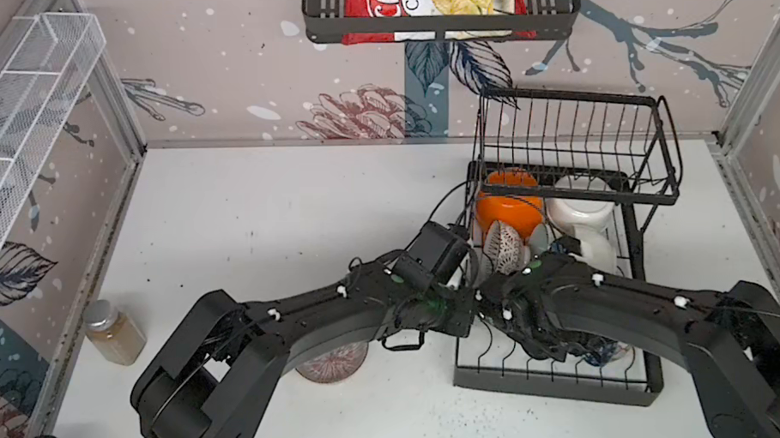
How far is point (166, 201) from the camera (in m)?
1.179
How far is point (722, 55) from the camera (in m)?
1.124
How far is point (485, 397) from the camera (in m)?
0.902
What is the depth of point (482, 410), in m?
0.893
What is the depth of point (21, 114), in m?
0.845
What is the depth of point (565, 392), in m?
0.890
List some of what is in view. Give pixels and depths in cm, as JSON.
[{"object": "glass jar with amber contents", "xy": [111, 332], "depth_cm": 88.2}]
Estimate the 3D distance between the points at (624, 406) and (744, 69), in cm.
67.8
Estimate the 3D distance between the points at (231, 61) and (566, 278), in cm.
74.9
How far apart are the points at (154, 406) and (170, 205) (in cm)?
72.8
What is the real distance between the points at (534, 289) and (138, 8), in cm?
81.4
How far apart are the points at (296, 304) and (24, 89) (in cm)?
57.6
